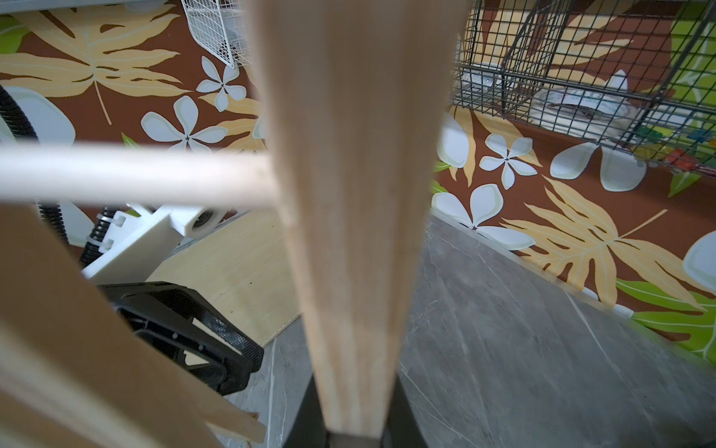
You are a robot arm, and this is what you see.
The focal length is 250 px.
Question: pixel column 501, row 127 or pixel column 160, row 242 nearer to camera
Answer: pixel column 160, row 242

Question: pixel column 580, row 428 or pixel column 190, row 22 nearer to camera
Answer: pixel column 580, row 428

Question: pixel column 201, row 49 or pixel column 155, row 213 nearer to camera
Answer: pixel column 155, row 213

